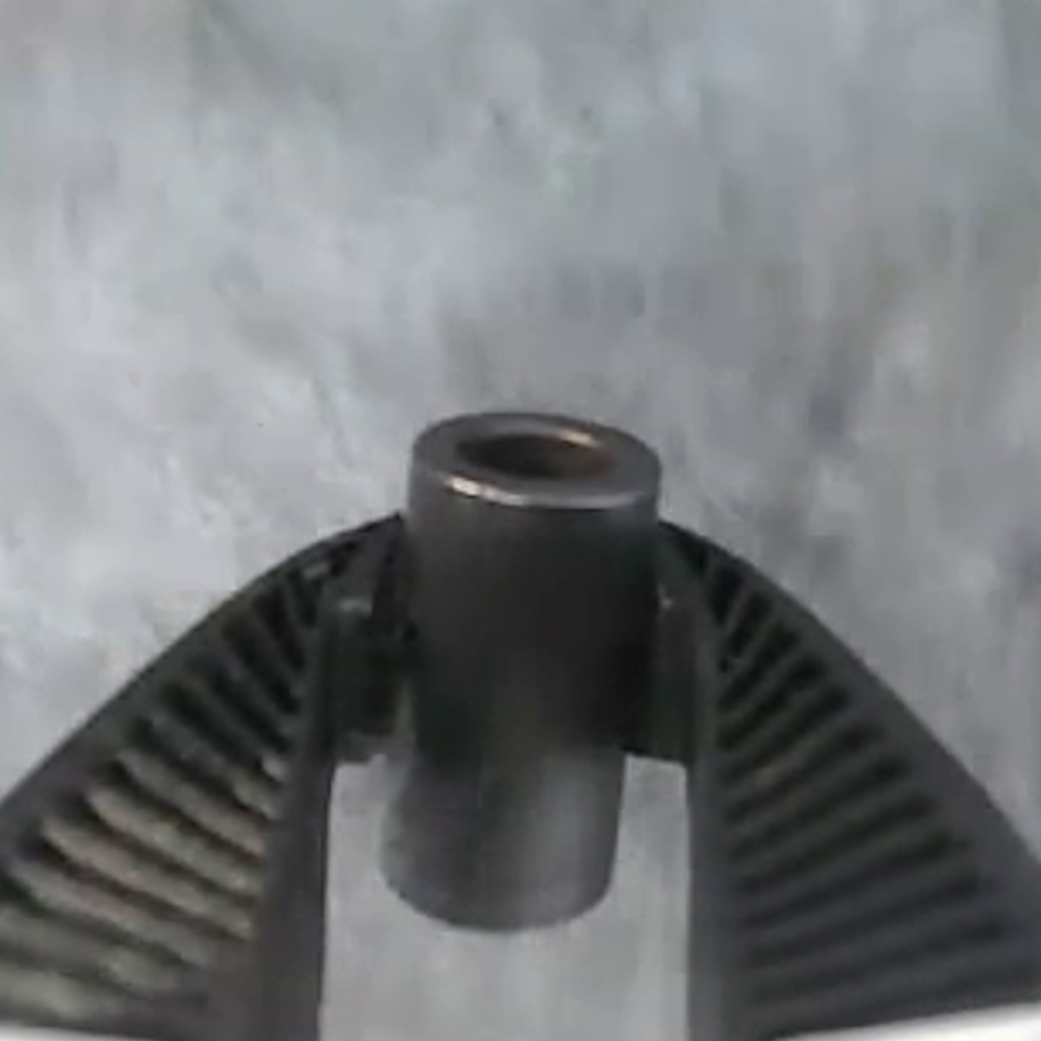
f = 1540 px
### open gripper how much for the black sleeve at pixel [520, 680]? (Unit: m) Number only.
0.020

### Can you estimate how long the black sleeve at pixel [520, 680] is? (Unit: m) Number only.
0.039

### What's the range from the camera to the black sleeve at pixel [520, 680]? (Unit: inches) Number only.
4.4

